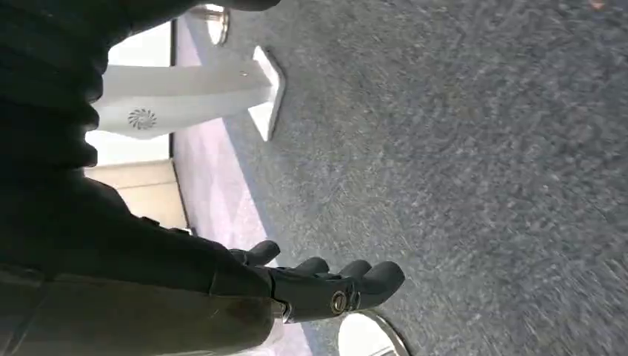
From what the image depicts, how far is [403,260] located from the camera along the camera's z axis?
0.89m
